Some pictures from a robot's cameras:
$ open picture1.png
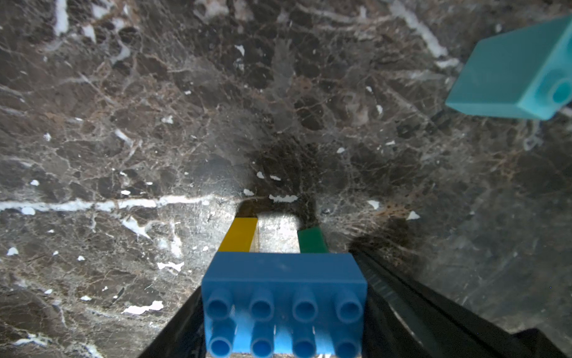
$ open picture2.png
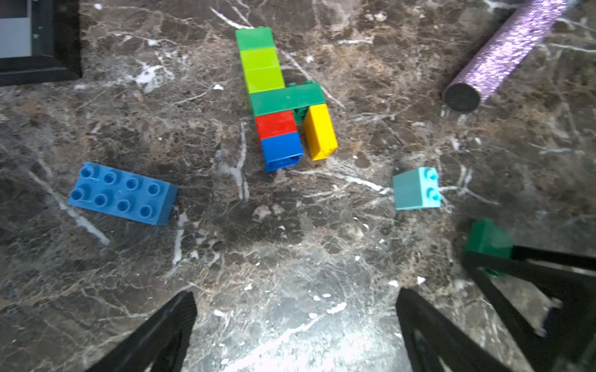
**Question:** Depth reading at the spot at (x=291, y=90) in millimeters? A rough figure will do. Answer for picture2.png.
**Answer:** 180 mm

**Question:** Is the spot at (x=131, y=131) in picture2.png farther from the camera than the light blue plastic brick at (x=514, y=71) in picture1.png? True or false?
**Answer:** True

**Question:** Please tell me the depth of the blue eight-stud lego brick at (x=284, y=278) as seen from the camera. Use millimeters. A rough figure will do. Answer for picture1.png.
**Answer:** 81 mm

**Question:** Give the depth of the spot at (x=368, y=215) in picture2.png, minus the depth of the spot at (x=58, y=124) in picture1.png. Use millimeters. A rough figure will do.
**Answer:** 91 mm

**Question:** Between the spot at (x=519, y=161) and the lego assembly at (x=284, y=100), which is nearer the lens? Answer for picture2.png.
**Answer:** The lego assembly at (x=284, y=100)

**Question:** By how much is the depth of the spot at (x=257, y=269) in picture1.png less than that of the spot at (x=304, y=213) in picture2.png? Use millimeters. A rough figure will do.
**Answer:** 110 mm

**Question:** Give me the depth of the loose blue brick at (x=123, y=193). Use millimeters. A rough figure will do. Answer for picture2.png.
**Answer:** 158 mm

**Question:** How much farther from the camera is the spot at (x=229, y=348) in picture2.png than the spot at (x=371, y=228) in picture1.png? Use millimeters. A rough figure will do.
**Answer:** 24 mm

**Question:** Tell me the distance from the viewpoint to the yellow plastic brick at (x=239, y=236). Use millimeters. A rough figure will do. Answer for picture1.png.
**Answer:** 115 mm

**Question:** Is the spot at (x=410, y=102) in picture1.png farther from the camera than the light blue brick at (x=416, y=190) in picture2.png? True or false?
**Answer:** False

